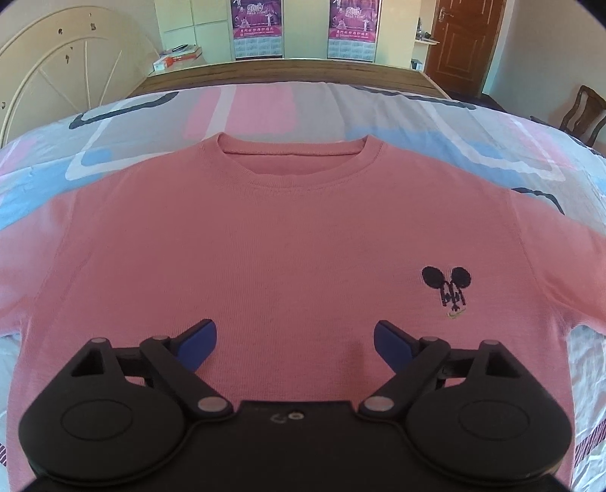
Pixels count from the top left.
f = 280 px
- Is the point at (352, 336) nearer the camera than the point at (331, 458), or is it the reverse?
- the point at (331, 458)
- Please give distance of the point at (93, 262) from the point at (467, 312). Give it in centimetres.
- 30.8 centimetres
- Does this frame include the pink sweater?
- yep
